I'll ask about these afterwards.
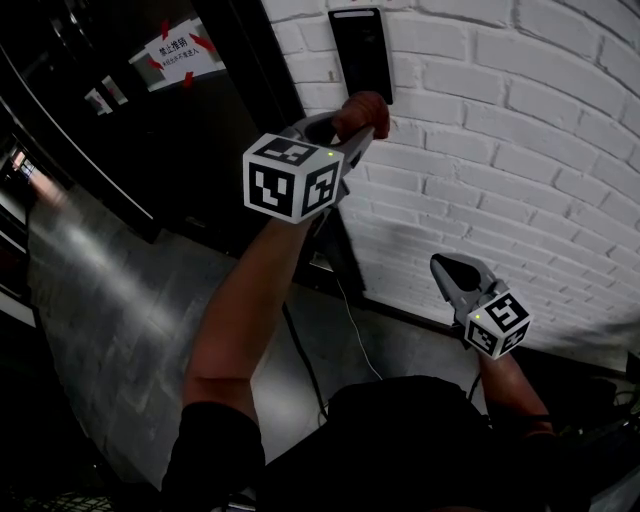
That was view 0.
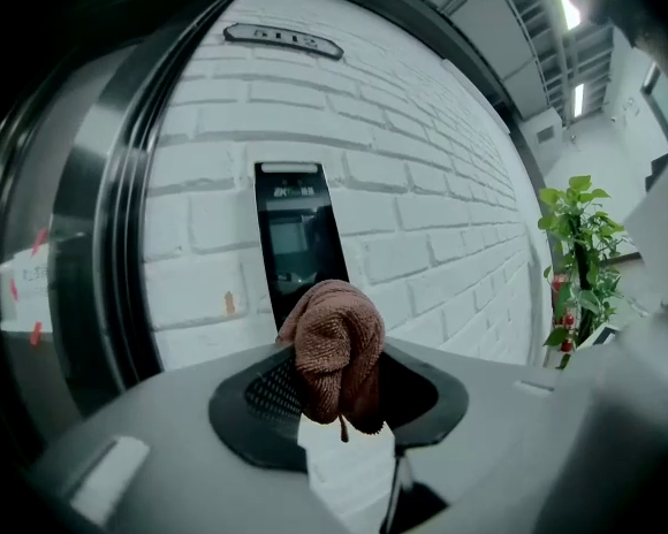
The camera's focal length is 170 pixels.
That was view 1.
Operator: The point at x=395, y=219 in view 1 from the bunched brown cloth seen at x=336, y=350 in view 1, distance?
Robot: 20.2 centimeters.
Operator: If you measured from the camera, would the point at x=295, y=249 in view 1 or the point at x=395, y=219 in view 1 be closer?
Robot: The point at x=295, y=249 in view 1.
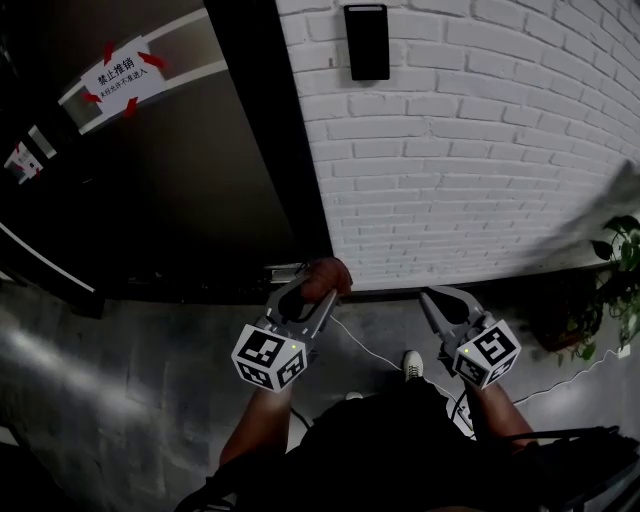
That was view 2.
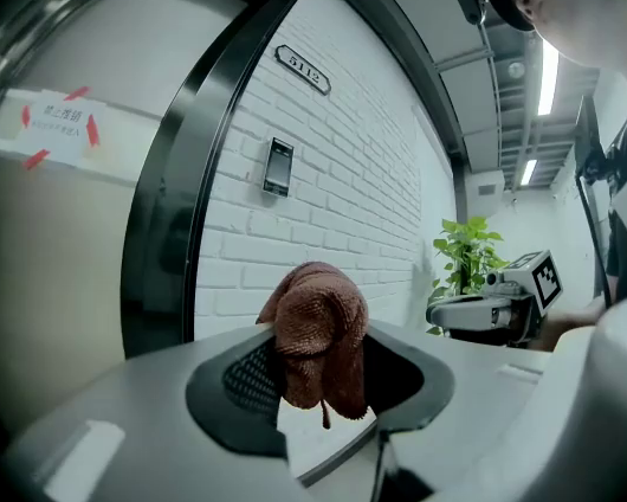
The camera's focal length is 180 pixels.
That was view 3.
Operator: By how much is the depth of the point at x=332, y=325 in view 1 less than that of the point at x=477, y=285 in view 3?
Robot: 97.2 centimeters.
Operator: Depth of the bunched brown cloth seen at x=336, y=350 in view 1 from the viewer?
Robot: 8.5 centimeters.
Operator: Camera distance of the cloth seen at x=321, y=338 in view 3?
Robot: 8.7 centimeters.
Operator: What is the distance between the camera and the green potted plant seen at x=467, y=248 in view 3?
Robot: 111.8 centimeters.
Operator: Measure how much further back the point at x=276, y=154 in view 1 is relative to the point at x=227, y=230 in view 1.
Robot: 2.4 centimeters.
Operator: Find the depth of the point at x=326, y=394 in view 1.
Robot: 8.2 centimeters.
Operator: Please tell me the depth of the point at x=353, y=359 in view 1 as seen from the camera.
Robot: 8.8 centimeters.
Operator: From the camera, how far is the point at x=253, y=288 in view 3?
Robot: 43.1 centimeters.
